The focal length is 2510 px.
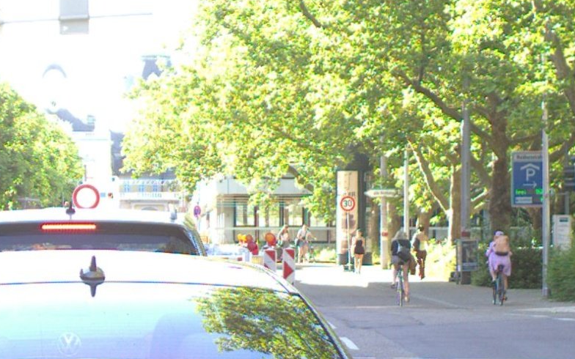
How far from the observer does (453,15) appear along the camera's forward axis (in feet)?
219

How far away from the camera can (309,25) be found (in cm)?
7432

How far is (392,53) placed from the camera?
68.8 meters

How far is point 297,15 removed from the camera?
72.5 m

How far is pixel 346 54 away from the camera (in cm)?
7481
